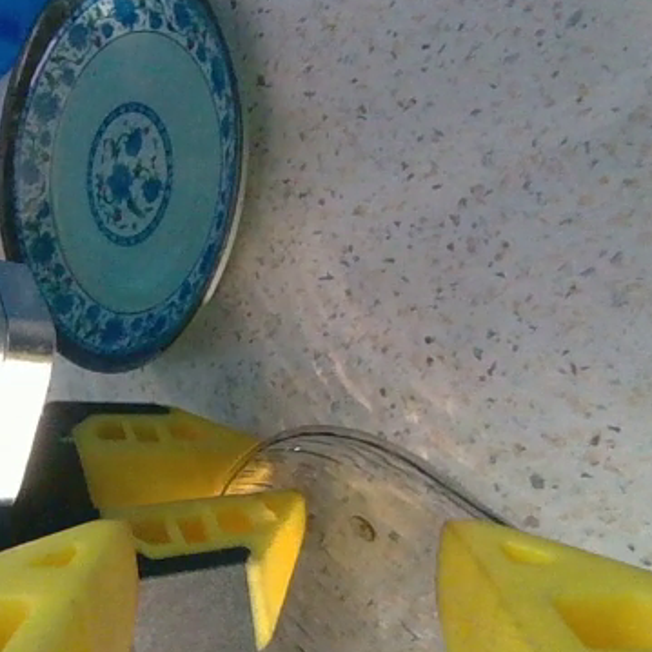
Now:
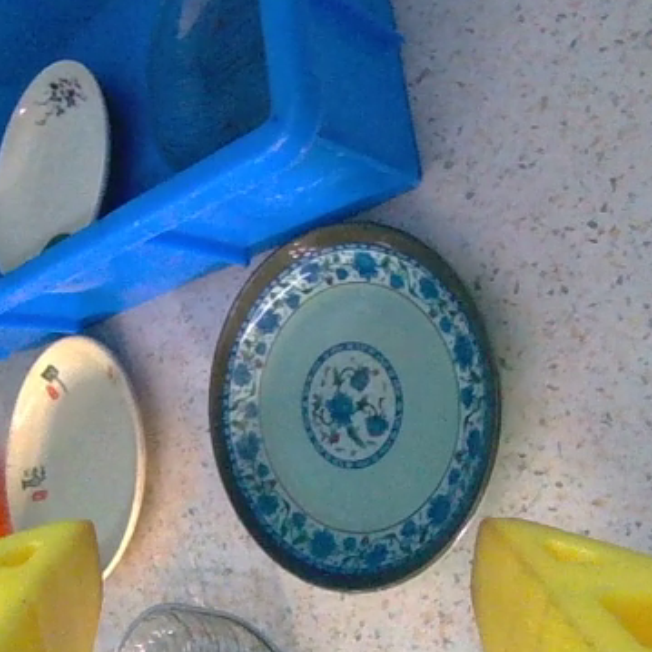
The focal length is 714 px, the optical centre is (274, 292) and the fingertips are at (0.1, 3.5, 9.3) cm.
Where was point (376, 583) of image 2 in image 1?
[155, 351]
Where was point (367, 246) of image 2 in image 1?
out of view
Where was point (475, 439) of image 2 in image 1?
[233, 169]
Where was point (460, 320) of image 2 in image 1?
[213, 42]
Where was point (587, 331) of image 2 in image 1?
[337, 17]
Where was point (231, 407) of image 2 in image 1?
[22, 209]
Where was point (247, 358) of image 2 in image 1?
[34, 152]
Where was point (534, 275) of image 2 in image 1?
out of view
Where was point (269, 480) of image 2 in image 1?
[65, 279]
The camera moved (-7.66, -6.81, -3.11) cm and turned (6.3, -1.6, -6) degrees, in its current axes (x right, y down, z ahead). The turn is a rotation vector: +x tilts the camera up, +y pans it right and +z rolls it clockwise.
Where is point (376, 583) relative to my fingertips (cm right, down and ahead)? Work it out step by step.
Match in image 1: (155, 351)
Lens distortion: small
Without the rotation = (155, 351) rotated by (-6.3, 1.6, 6) degrees = (164, 419)
Parallax in x = 164 - 376 = -212 px
Pixels from centre = 164 - 274 = -110 px
Depth = (focal length * move right - pixels from centre * move ahead) / parallax = (714 * (-7.66) - (-110) * (-3.11)) / (-212) = (-5469.24 - 342.1) / (-212) = -5811.34 / (-212) = 27.4 cm
Right of the camera = (x - centre x) * depth / focal length = (376 - 274) * 27.4 / 714 = 3.9 cm
Down from the camera = (y - centre y) * depth / focal length = (583 - 292) * 27.4 / 714 = 11.2 cm
Offset = (right, down, depth) - fingertips = (3.9, 11.2, 27.4) - (0.1, 3.5, 9.3) = (3.8, 7.7, 18.1) cm
Would closing now pinch that exact spot? no
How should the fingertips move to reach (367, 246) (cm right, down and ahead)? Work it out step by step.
Match in image 1: out of view, so can't triangulate
Depth by eye ≈ 30.0 cm
Right of the camera = (x - centre x) * depth / focal length = (367 - 274) * 30.0 / 714 = 3.9 cm
Down from the camera = (y - centre y) * depth / focal length = (246 - 292) * 30.0 / 714 = -1.9 cm
Offset = (right, down, depth) - fingertips = (3.9, -1.9, 30.0) - (0.1, 3.5, 9.3) = (3.8, -5.4, 20.7) cm
Would closing now pinch that exact spot? no
